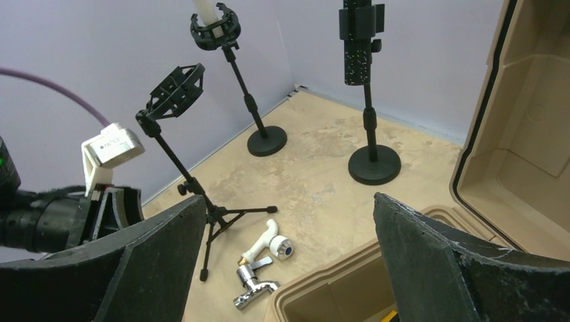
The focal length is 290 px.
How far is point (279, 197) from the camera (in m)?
0.642
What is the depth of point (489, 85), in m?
0.237
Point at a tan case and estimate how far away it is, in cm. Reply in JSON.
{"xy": [509, 187], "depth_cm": 29.2}
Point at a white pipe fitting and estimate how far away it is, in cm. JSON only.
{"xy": [271, 241], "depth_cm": 53.0}
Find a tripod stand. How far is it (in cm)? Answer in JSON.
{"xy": [267, 140], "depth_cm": 76.9}
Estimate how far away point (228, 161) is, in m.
0.776
